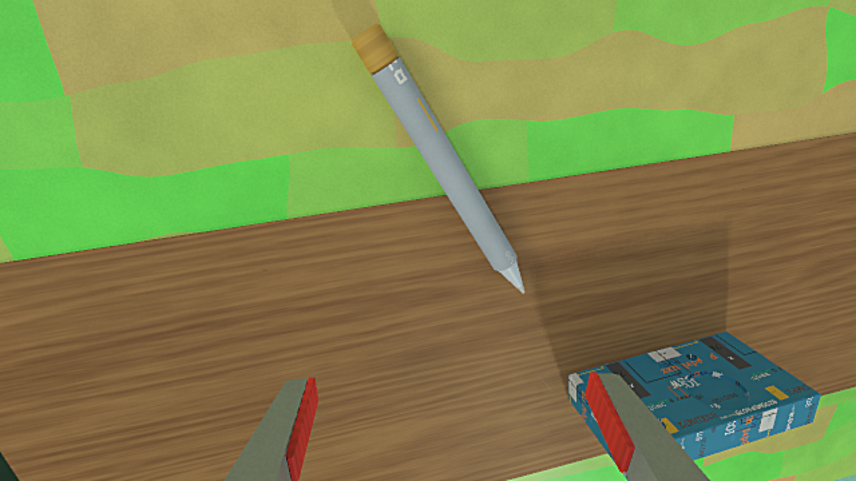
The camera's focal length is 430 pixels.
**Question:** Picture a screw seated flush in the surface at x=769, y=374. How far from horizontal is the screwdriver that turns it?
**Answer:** roughly 0 degrees

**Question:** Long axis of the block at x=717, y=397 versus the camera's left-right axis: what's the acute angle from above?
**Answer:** roughly 8 degrees

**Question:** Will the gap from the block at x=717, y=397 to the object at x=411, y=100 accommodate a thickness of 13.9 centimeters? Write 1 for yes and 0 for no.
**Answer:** 0

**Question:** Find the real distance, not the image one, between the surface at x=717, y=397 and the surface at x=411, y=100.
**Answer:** roughly 22.8 centimeters

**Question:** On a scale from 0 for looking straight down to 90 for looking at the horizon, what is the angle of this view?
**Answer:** roughly 25 degrees

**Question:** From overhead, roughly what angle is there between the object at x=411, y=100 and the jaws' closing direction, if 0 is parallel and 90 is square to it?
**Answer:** roughly 58 degrees

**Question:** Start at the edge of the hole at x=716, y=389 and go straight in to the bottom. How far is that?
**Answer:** roughly 0.3 centimeters

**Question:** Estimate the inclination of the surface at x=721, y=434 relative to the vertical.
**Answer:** roughly 90 degrees

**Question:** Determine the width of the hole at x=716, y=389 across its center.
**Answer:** roughly 3.0 centimeters

